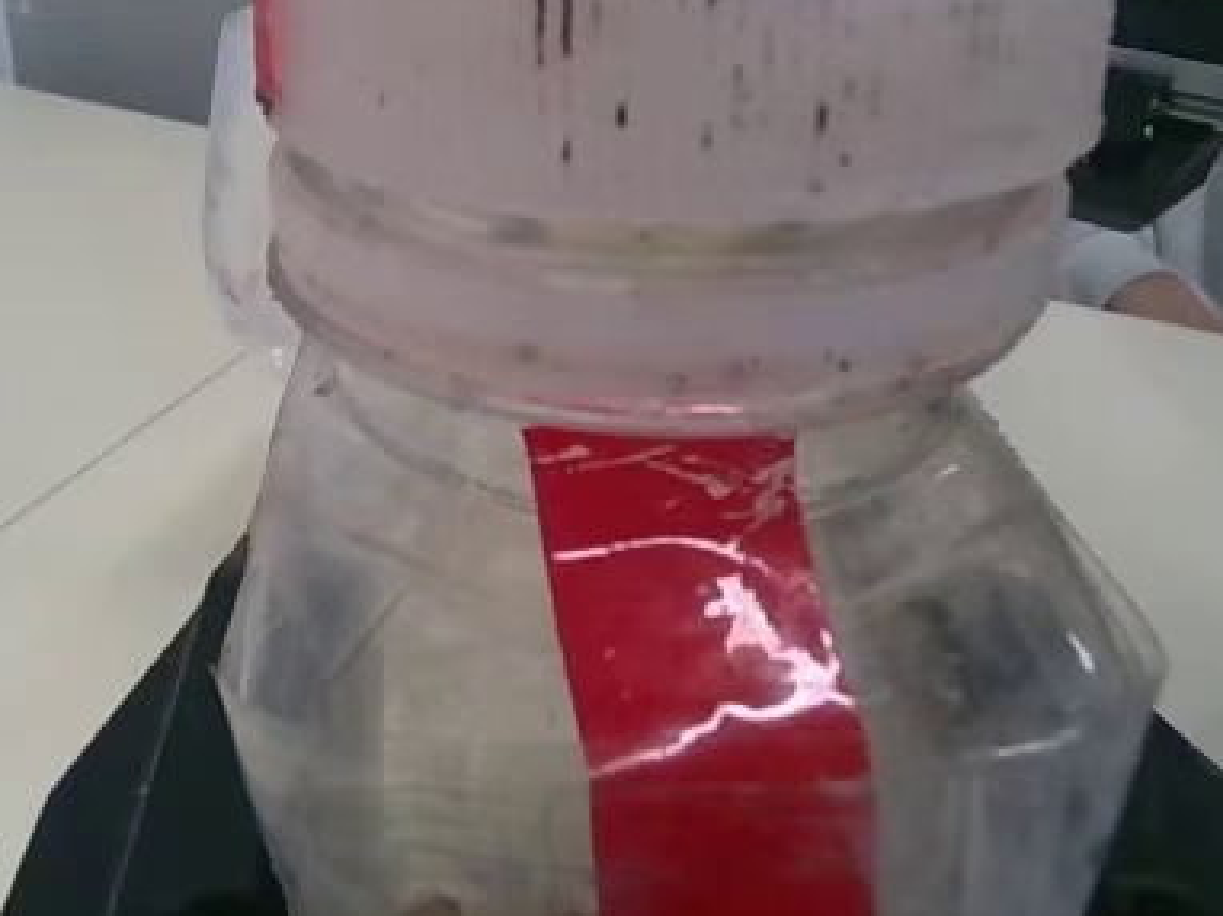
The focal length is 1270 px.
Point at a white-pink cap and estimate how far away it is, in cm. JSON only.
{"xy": [683, 104], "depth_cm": 5.4}
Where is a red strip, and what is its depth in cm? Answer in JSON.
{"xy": [712, 696], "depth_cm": 5.6}
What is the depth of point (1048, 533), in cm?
6.7
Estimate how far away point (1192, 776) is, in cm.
6.6
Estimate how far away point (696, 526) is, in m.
0.059
